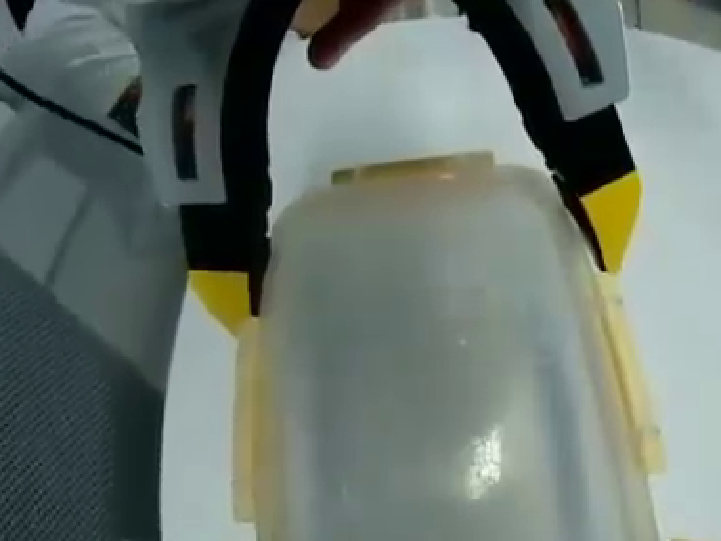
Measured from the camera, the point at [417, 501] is 12.6 centimetres away.
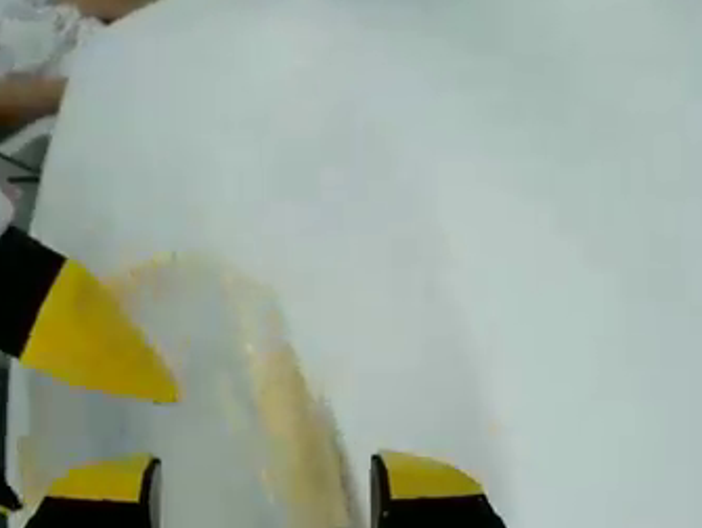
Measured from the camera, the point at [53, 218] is 30.0 centimetres away.
